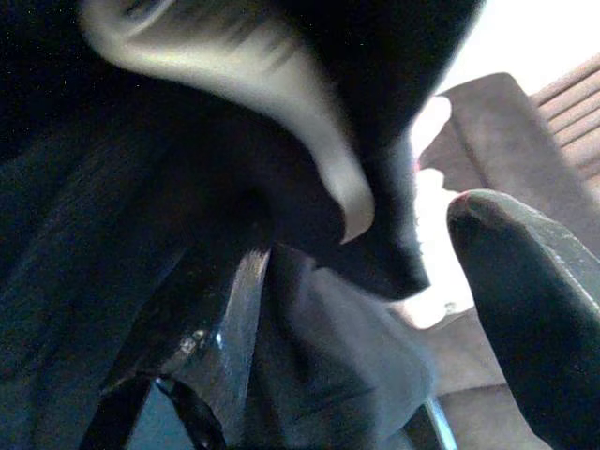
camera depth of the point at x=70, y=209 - 3 inches
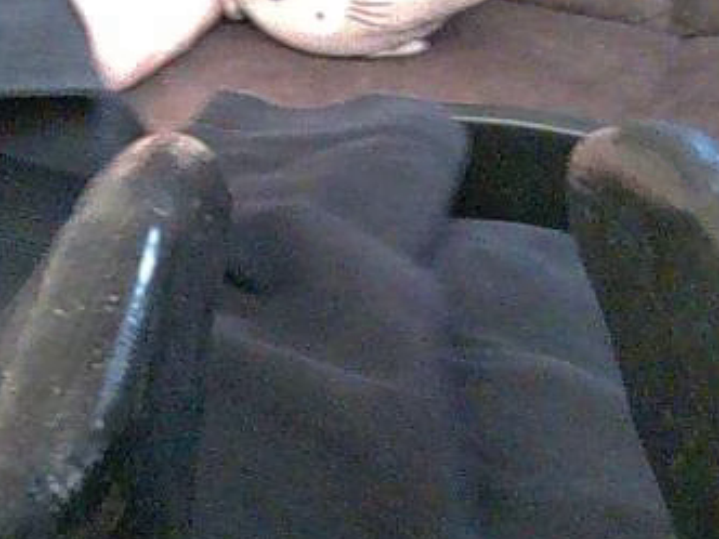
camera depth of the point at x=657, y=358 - 3 inches
